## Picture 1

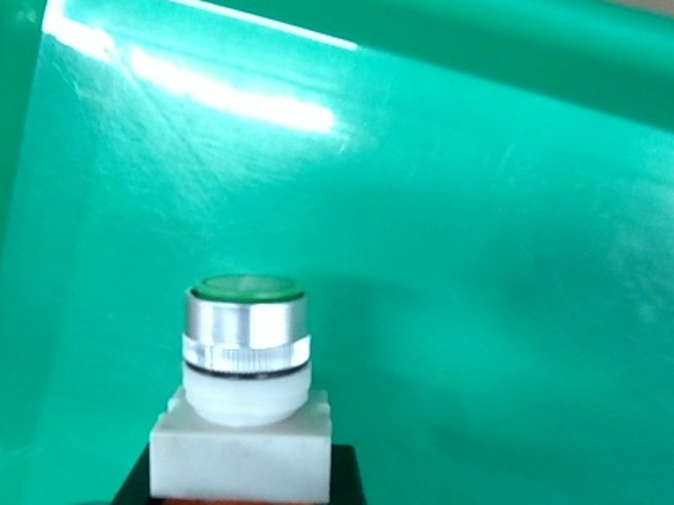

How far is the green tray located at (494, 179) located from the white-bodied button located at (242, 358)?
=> 9.2cm.
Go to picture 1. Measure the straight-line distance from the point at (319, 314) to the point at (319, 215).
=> 3.0cm.
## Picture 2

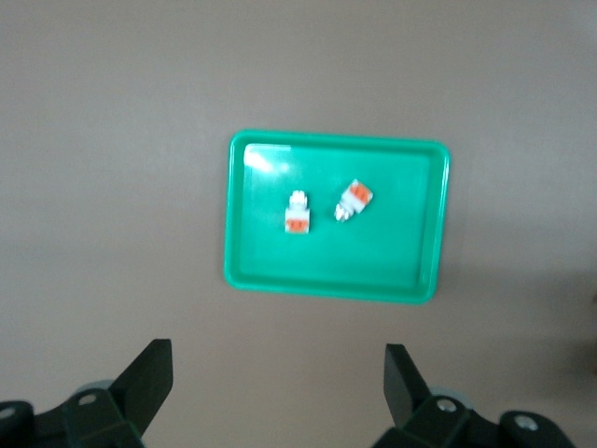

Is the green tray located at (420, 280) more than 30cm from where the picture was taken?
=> Yep.
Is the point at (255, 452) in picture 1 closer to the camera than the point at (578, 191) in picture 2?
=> Yep.
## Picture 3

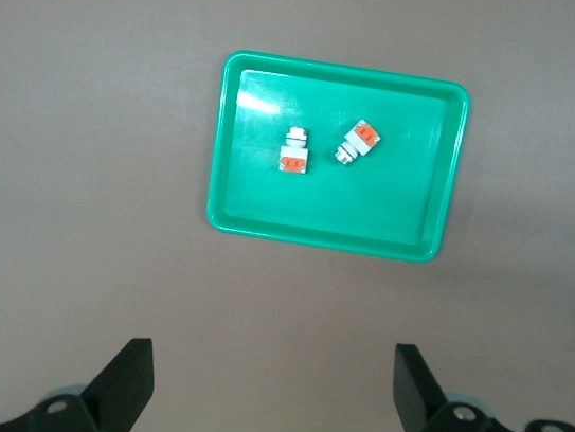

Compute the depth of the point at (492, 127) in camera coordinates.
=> 56.8cm.
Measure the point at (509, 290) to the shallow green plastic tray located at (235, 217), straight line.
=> 42.9cm.
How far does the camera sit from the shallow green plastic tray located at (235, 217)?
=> 61.5cm.
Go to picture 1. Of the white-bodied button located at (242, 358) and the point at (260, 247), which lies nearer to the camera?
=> The white-bodied button located at (242, 358).
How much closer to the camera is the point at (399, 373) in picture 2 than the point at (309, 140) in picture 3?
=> 46.2cm.
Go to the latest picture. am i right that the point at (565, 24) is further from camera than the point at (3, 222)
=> Nope.
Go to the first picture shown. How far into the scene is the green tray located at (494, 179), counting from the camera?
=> 18.1cm.
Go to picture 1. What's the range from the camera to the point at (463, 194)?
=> 18.2cm.
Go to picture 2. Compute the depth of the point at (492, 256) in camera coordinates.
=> 58.1cm.
